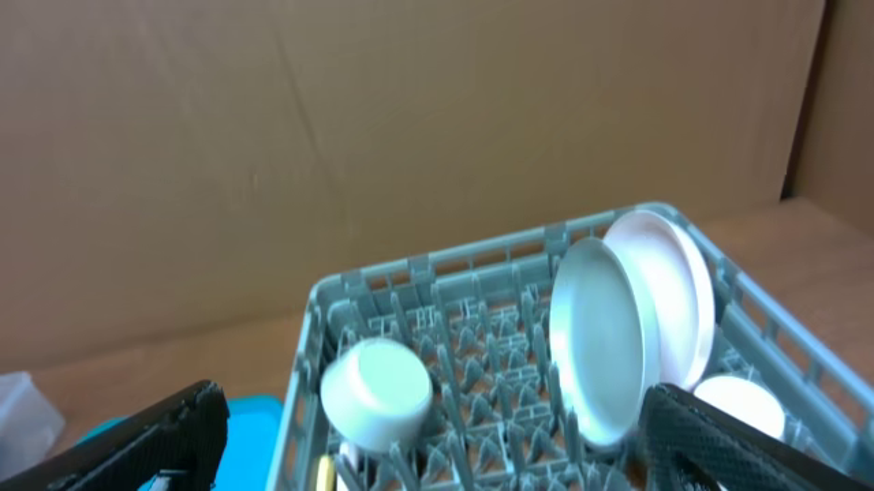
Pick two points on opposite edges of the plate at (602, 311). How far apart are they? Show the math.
Physical size ≈ 17.3 cm
Edges: (604, 243), (604, 448)
Size in pixels = 448 - 243 = 205 px
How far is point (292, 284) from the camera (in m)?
0.720
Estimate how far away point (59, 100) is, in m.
0.544
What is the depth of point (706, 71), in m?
0.574
